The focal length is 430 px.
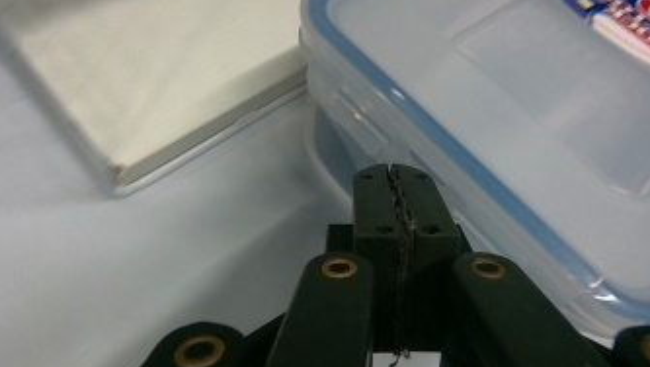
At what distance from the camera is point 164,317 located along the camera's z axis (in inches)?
5.37

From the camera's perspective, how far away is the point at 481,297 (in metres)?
0.065

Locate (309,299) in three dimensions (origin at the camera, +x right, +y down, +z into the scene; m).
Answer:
(-0.002, 0.018, 0.066)

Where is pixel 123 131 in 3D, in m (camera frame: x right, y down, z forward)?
(-0.070, -0.018, 0.151)

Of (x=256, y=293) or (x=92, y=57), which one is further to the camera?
(x=92, y=57)

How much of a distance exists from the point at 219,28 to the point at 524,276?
156mm

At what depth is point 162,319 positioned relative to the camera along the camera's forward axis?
0.136 metres

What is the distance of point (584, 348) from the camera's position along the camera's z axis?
0.175 feet

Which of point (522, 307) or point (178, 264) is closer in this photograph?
point (522, 307)

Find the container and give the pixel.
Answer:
(541, 100)

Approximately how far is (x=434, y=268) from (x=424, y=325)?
0.012 metres

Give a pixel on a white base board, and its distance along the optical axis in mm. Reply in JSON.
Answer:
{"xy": [151, 61], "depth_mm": 167}

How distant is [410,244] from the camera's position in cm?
7.9

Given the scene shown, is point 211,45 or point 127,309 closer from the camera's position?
point 127,309

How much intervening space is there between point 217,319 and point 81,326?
0.040 metres

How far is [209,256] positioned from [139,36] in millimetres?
93

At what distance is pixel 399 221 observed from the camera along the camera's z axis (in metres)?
0.085

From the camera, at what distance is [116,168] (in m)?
0.145

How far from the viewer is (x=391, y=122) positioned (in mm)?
142
